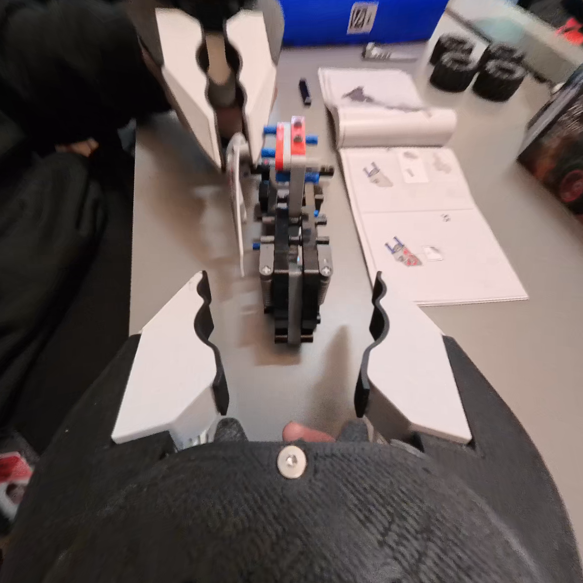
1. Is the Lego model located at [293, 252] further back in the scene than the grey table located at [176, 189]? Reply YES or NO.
NO
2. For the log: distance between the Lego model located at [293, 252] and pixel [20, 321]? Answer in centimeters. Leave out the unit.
23.7
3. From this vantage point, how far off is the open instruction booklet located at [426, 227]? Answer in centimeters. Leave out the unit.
23.1
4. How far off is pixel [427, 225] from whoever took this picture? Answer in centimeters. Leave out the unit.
23.3
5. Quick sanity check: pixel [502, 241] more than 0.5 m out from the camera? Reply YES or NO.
NO
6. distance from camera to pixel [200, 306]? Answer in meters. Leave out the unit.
0.099
